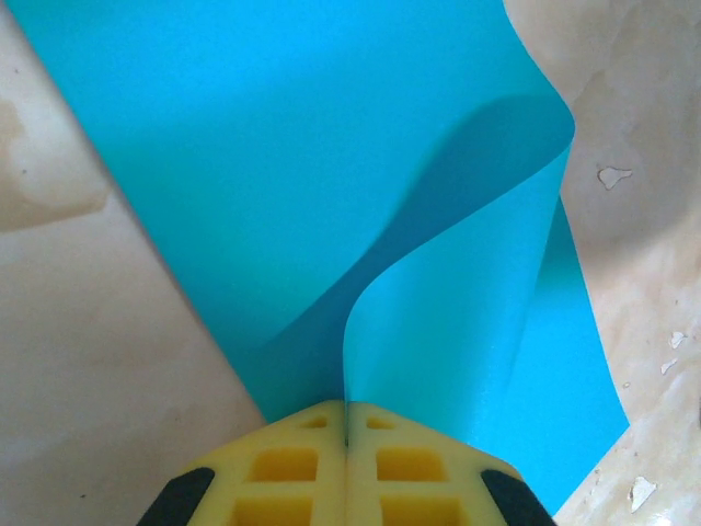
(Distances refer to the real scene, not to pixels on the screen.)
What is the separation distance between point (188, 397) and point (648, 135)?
0.154 m

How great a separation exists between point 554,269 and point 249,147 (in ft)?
0.300

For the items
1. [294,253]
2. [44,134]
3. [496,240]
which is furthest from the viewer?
[496,240]

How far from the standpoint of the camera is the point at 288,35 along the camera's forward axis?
0.082 meters

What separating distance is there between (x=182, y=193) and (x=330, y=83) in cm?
3.7

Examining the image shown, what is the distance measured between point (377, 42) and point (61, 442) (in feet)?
0.314

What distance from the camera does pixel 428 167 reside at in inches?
3.89

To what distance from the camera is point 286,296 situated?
0.087 meters

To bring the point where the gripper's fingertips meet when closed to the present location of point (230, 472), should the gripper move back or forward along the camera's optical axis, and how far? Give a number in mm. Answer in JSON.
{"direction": "back", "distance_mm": 30}

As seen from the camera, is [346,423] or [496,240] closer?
[346,423]

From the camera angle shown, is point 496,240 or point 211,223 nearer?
point 211,223

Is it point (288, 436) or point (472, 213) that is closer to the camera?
point (288, 436)

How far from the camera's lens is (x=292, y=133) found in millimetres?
84

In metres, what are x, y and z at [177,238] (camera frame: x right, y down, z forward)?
(-0.029, -0.005, 0.076)

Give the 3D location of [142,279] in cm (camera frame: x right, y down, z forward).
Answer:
(-3.5, 0.2, 7.5)

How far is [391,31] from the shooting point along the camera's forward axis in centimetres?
9.1

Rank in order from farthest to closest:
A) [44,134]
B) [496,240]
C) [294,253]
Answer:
[496,240] > [294,253] > [44,134]

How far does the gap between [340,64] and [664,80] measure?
4.63 inches

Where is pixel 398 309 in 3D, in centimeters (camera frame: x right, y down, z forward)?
(1.2, 1.0, 9.7)

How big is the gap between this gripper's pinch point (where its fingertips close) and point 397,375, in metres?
0.016

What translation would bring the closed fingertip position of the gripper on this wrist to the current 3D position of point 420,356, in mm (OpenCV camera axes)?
(17, -13, 7)

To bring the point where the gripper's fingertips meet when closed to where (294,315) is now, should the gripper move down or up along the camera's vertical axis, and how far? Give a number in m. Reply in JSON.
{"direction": "up", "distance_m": 0.024}

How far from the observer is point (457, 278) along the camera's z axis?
0.340ft

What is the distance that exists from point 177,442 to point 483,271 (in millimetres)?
78

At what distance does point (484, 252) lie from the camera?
0.351 feet

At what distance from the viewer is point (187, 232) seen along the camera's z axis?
7.7cm

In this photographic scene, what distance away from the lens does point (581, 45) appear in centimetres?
11.9
